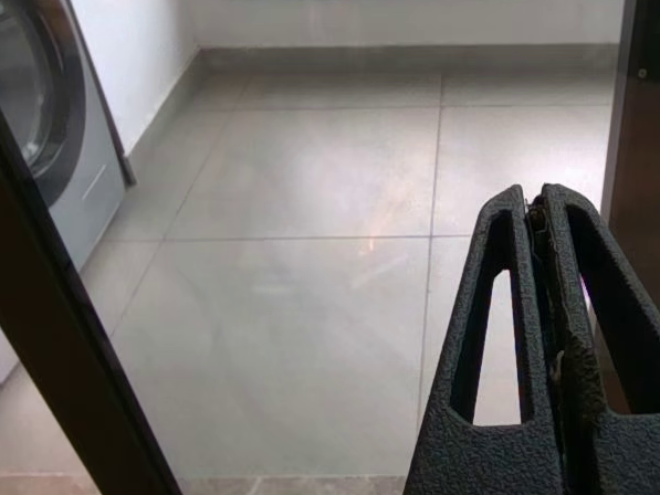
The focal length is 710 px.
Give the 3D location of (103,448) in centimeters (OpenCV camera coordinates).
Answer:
(-25.5, 23.3, 90.7)

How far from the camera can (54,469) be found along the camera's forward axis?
1.29m

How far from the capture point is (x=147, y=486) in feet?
3.13

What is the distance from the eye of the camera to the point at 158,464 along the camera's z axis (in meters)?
0.94

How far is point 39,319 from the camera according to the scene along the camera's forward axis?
769 mm

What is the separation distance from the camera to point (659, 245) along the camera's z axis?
59.5 cm

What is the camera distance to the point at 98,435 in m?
0.89

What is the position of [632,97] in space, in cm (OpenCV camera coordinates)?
(23.0, -11.5, 50.9)

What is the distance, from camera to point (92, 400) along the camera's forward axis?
84.5 cm

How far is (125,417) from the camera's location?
858mm

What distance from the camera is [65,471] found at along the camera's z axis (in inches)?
50.57
